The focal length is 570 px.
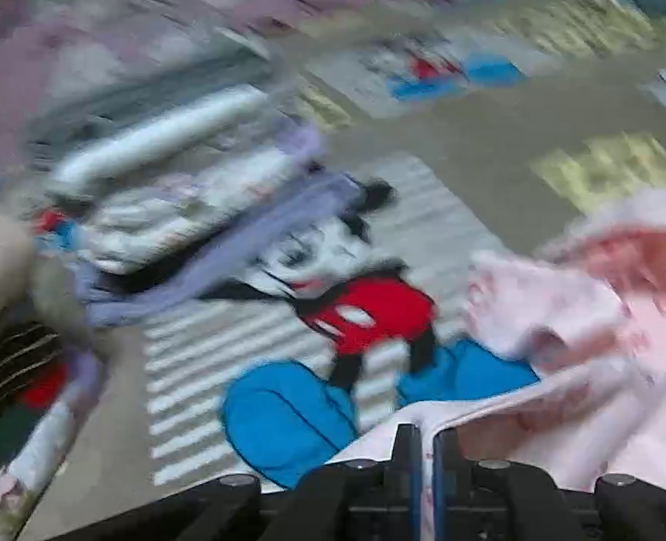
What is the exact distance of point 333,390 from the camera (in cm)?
36.0

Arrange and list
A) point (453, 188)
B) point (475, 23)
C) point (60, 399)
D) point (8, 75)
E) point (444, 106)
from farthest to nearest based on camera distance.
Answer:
point (8, 75), point (475, 23), point (444, 106), point (453, 188), point (60, 399)

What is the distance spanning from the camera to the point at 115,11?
1320 millimetres

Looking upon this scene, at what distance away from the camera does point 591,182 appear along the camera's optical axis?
1.549ft

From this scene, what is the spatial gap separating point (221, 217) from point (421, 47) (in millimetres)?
584

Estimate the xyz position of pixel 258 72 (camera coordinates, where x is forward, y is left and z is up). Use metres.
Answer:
(0.493, 0.071, 0.178)

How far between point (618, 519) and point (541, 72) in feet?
2.44

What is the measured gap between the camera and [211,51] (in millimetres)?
485

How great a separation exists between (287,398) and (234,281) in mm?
157

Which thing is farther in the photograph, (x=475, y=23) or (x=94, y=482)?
(x=475, y=23)

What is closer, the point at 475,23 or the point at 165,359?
the point at 165,359

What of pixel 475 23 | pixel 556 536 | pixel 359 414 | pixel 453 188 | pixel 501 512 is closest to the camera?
pixel 556 536

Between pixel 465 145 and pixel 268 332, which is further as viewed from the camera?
pixel 465 145

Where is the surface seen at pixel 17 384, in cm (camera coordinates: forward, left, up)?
(35.6, 22.8, -7.5)

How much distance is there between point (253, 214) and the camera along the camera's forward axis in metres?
0.52

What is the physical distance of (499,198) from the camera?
0.48 meters

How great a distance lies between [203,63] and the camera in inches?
18.85

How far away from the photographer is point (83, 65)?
1.24 metres

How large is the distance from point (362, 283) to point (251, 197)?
0.14 meters

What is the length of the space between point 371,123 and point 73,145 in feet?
1.24

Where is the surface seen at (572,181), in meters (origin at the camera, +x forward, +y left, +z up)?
(0.483, -0.215, 0.084)

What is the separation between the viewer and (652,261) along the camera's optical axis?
12.93 inches

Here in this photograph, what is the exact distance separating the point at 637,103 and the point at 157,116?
0.52m
